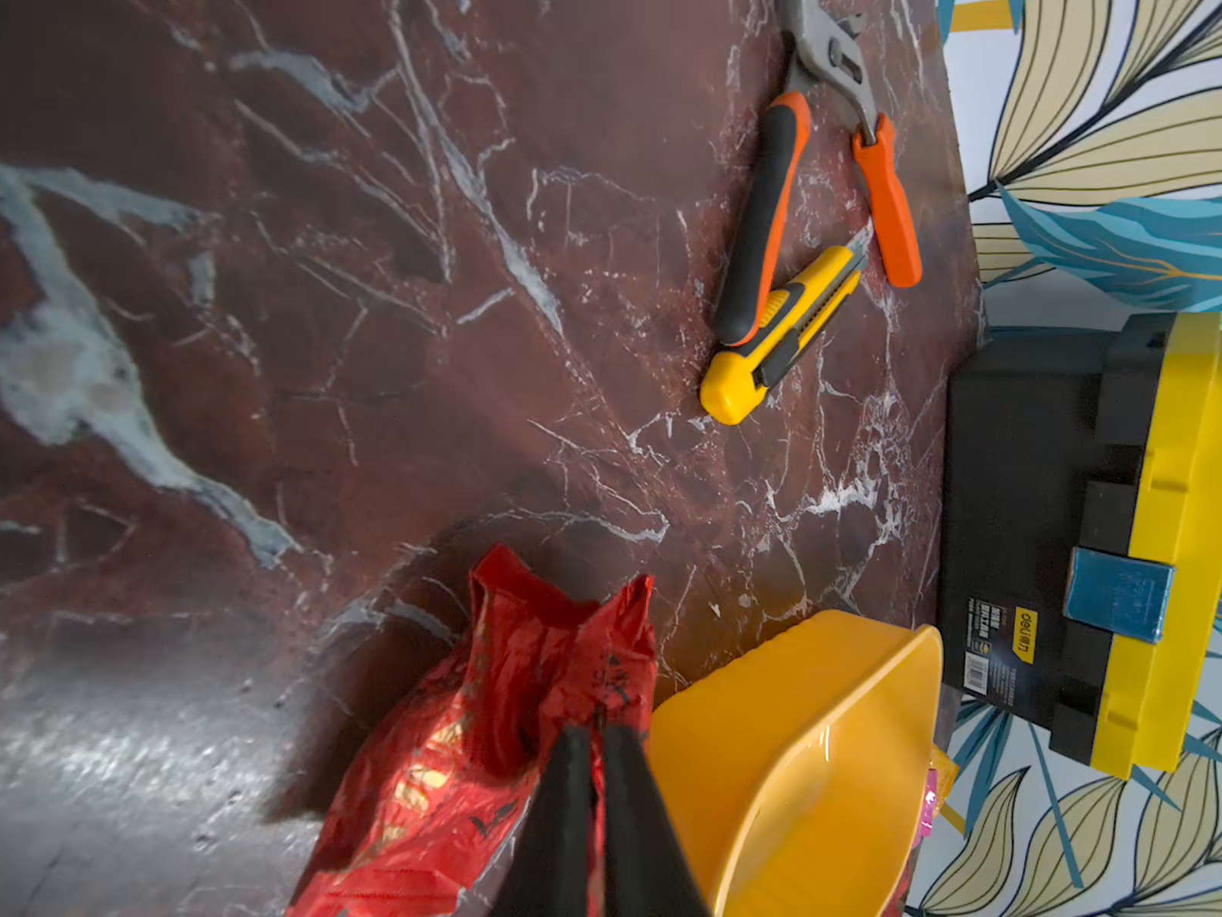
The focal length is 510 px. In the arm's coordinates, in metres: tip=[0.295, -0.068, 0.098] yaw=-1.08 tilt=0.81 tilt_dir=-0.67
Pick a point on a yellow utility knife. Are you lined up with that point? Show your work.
Yellow utility knife: at (745, 371)
Where the gripper would land, going straight down: (403, 600)
Offset right in the picture ≈ 0.146 m
Offset up in the picture ≈ 0.060 m
Picture right, in the arm's axes = (cos(yaw), sin(yaw)) = (cos(-1.08), sin(-1.08)) = (0.471, -0.882)
Picture up, in the arm's axes = (-sin(yaw), cos(yaw)) = (0.882, 0.471)
Move = offset right × picture right + offset up × picture up = 0.146 × (0.471, -0.882) + 0.060 × (0.882, 0.471) = (0.122, -0.101) m
Goal = tip + move = (0.295, -0.068) + (0.122, -0.101) = (0.417, -0.169) m
Distance to move = √(0.122² + (-0.101)²) = 0.158 m
Lined up (within 0.02 m)? 0.158 ≥ 0.02, so no
